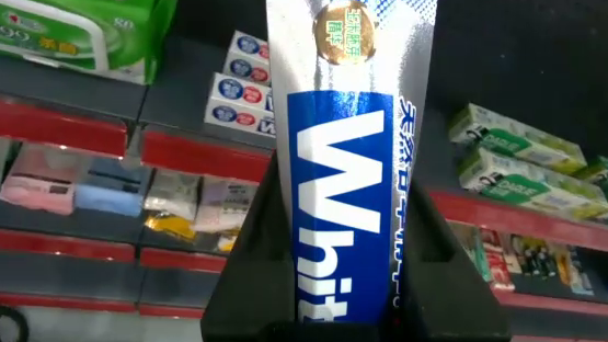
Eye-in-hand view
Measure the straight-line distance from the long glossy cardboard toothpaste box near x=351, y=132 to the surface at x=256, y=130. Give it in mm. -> 335 mm
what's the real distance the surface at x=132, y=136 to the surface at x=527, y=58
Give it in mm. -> 684 mm
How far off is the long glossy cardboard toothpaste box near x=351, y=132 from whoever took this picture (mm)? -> 70 mm
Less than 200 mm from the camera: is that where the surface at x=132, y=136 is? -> no
